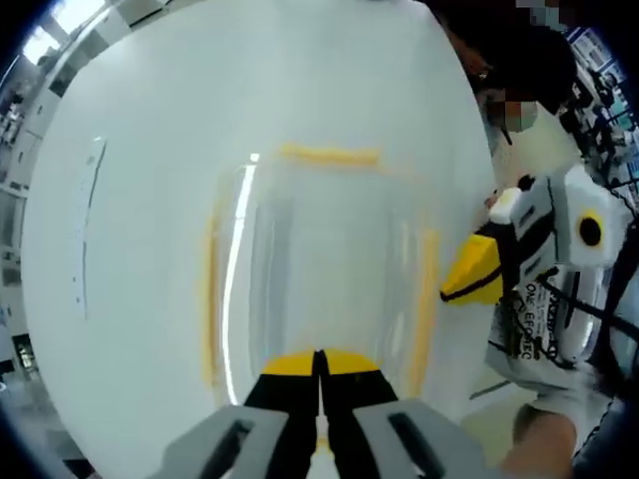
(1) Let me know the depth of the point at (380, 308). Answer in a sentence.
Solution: The distance between the lens and the point at (380, 308) is 19.1 centimetres.
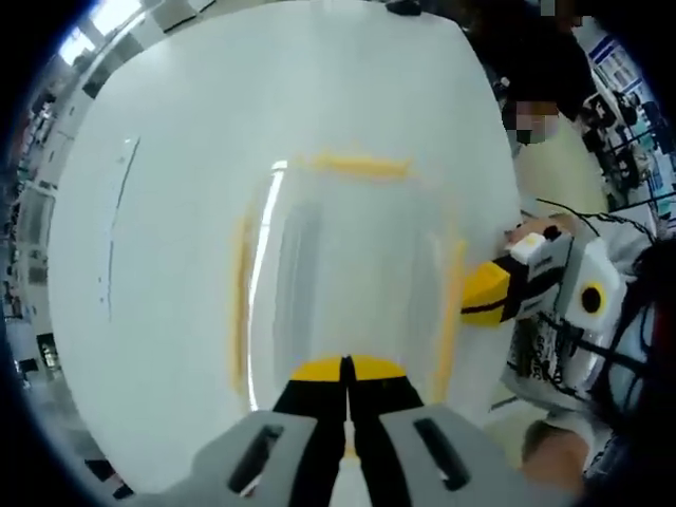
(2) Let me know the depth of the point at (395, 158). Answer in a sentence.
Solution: The distance between the lens and the point at (395, 158) is 21.9 centimetres.
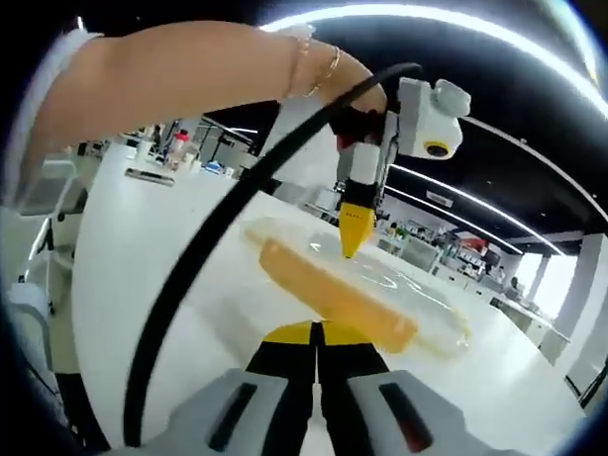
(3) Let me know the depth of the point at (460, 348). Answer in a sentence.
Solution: The distance between the lens and the point at (460, 348) is 20.2 centimetres.
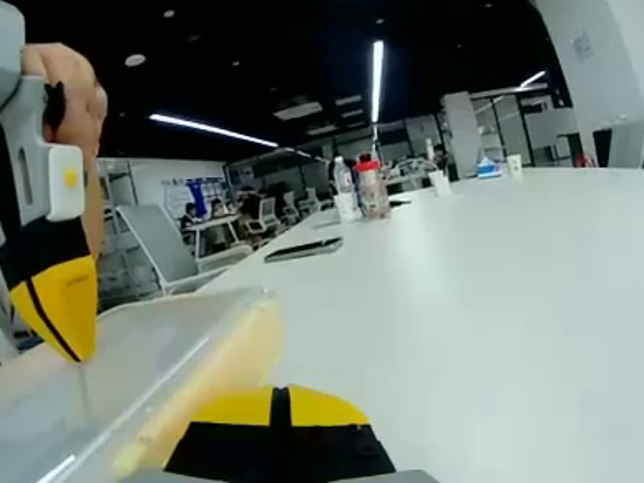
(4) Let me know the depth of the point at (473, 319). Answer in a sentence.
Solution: The distance between the lens and the point at (473, 319) is 26.1 centimetres.
